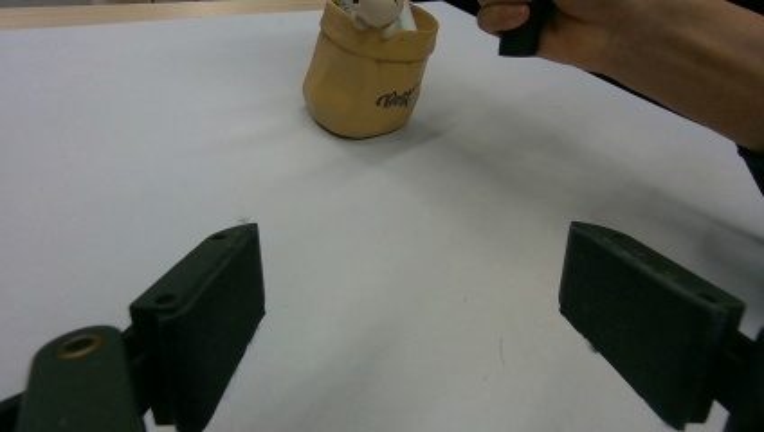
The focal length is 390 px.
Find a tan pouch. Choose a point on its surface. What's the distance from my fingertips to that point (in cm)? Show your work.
Where the fingertips would meet: at (415, 242), depth ≈ 11.4 cm
Tan pouch: at (361, 85), depth ≈ 25.0 cm
Forward = object depth - fingertip depth = 25.0 - 11.4 = 13.6 cm
Right of the fingertips ≈ -2.3 cm
Down from the fingertips ≈ -9.1 cm
Total distance = √(forward² + right² + down²) = √(13.6² + (-2.3)² + (-9.1)²) = 16.5 cm
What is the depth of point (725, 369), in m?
0.066
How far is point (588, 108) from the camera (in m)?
0.428
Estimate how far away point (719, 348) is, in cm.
6.5
